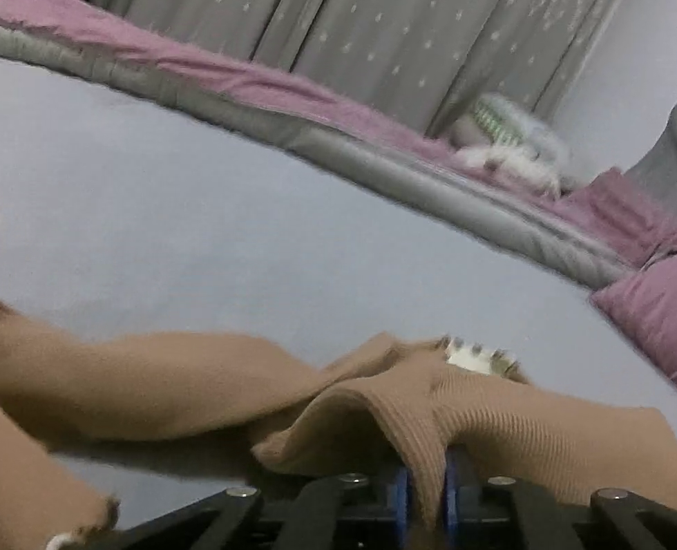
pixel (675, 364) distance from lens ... 27.9 inches.
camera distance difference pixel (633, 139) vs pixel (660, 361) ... 40.3 inches.
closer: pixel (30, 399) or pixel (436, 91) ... Pixel (30, 399).
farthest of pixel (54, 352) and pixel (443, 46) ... Pixel (443, 46).
